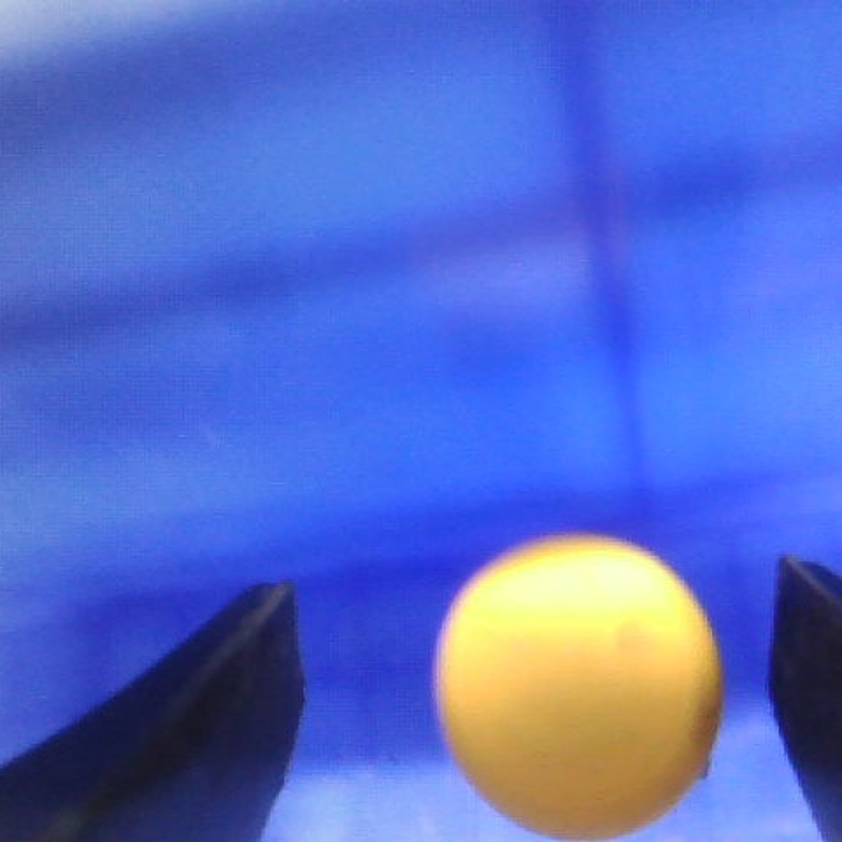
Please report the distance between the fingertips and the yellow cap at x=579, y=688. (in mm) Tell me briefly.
The yellow cap at x=579, y=688 sits 11 mm from the gripper's fingertips.

